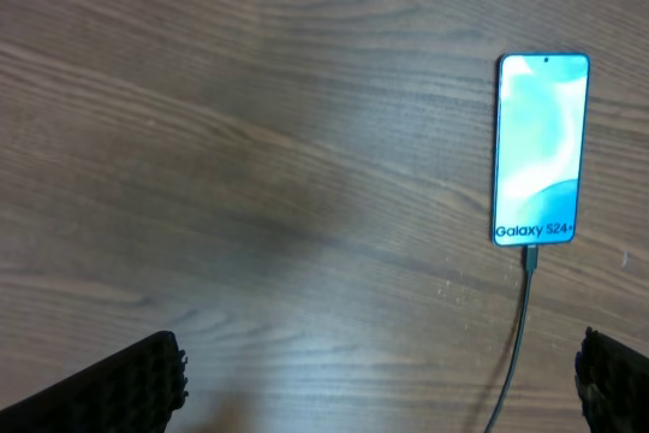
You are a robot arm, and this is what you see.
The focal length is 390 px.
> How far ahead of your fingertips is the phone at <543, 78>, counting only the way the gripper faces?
0.255 metres
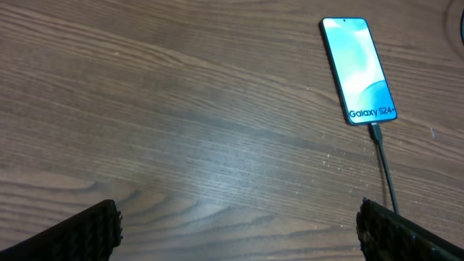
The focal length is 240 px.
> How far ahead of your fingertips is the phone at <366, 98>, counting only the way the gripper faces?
0.224 metres
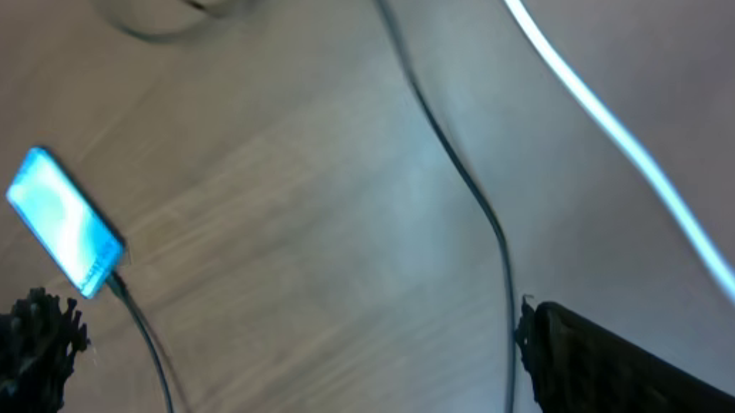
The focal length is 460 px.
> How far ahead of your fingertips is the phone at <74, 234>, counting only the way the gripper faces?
0.310 metres
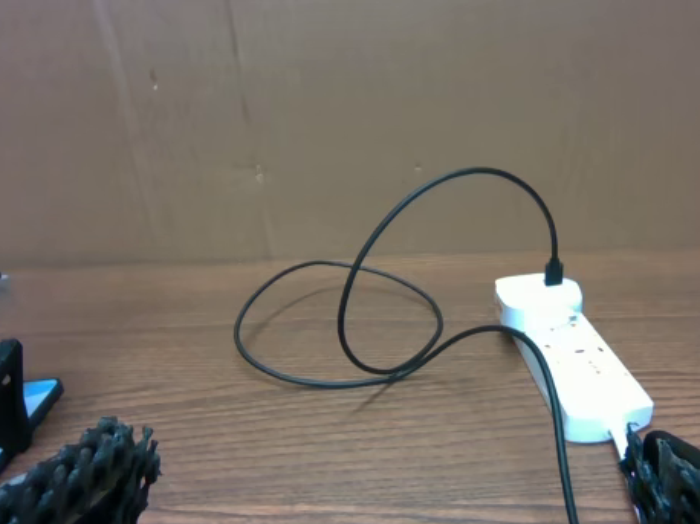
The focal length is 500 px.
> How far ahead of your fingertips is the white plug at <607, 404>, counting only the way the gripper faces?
0.192 metres
